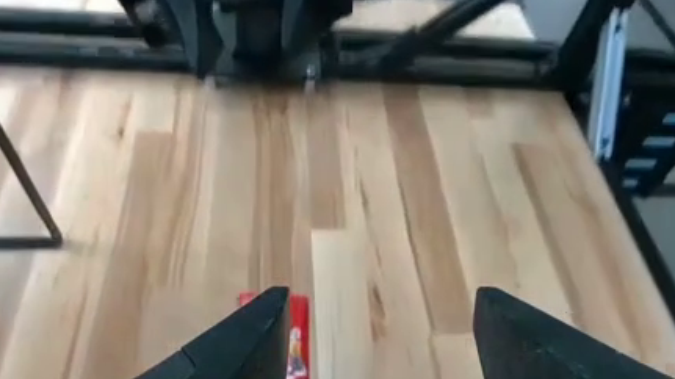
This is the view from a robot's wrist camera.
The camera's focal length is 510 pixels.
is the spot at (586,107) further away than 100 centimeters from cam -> No.
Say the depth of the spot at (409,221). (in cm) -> 47.3 centimeters.
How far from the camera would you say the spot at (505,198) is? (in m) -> 0.505 meters.
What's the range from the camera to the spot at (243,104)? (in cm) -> 54.5 centimeters.
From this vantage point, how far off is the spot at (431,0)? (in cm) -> 71.7 centimeters.
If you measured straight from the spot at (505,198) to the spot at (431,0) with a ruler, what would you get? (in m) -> 0.345 meters.
